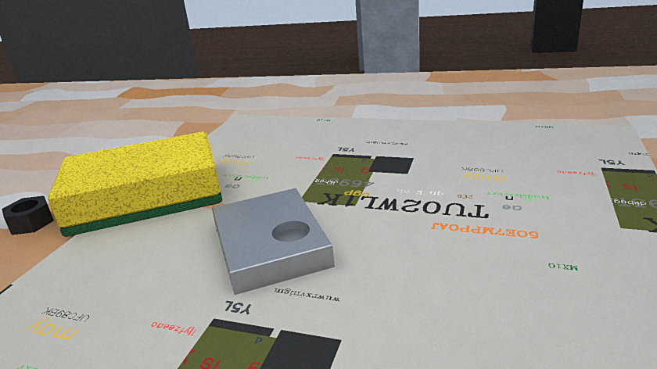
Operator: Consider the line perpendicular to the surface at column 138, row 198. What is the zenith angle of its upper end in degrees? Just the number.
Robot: 90
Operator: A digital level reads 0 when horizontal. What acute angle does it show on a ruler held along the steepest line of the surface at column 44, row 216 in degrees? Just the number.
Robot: 90
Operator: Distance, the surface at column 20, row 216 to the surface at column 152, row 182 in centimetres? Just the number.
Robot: 8.8
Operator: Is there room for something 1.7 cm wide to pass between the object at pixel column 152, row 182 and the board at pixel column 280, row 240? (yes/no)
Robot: Yes.
